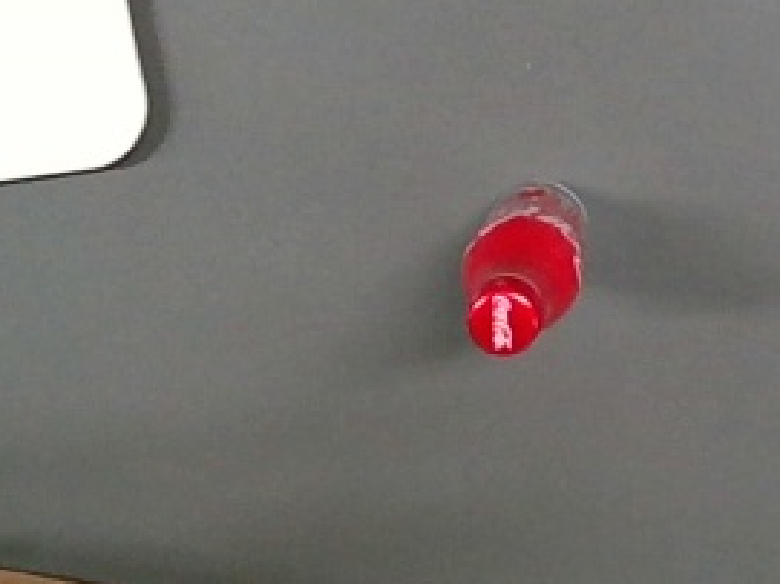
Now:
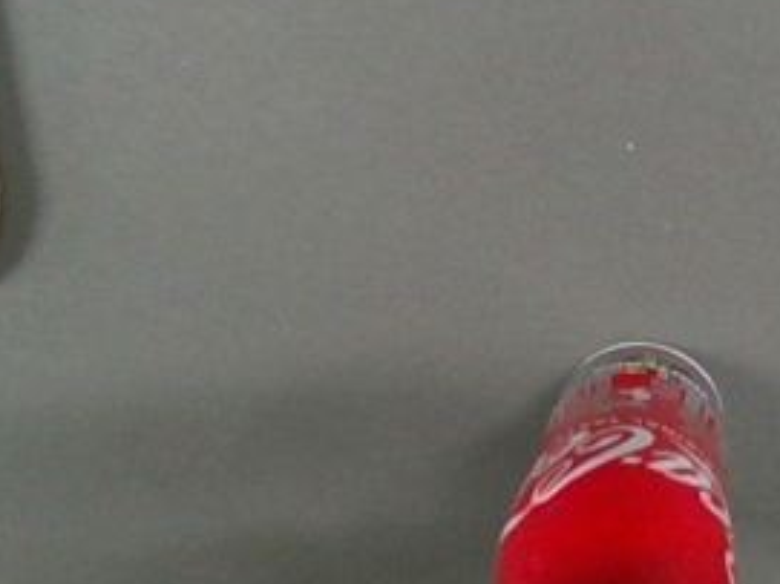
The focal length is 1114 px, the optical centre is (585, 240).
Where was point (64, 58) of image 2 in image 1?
[188, 21]
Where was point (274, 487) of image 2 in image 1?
[322, 275]
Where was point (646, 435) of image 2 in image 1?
[536, 208]
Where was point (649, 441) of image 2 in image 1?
[537, 210]
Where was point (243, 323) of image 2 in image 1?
[300, 177]
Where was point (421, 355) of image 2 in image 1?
[408, 192]
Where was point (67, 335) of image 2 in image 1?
[193, 188]
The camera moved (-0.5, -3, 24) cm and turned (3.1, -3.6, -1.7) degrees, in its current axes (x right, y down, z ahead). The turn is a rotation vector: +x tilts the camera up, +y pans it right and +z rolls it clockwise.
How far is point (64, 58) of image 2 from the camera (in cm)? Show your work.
Same point in image 1: (188, 21)
Lens distortion: small
With the camera's turn undone = (188, 21) rotated by (-3.1, 3.6, 1.7) degrees = (274, 76)
Disparity in x = 274 - 64 = 210 px
Pixels from centre = 274 - 585 = -311 px
Depth = (focal length * move right - pixels from centre * move ahead) / disparity = (1114 * (-0.5) - (-311) * 24) / 210 = (-557 - (-7464)) / 210 = 6907 / 210 = 32.9 cm
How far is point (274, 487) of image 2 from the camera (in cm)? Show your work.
Same point in image 1: (322, 275)
Lens distortion: small
With the camera's turn undone = (322, 275) rotated by (-3.1, 3.6, 1.7) degrees = (392, 328)
Disparity in y = 328 - 487 = -159 px
Pixels from centre = 328 - 240 = 88 px
Depth = (focal length * move down - pixels from centre * move ahead) / disparity = (1114 * (-3) - 88 * 24) / (-159) = (-3342 - 2112) / (-159) = -5454 / (-159) = 34.3 cm
